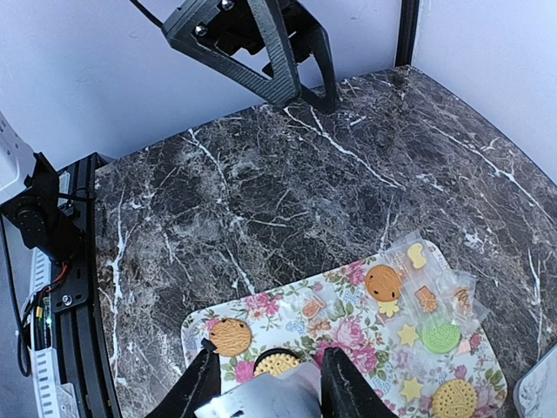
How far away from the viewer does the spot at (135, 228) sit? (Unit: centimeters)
38
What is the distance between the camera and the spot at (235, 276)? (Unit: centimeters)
33
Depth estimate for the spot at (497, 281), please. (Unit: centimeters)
28
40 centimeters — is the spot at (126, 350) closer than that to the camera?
yes
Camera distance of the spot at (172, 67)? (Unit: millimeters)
458
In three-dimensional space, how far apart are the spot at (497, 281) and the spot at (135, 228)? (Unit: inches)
19
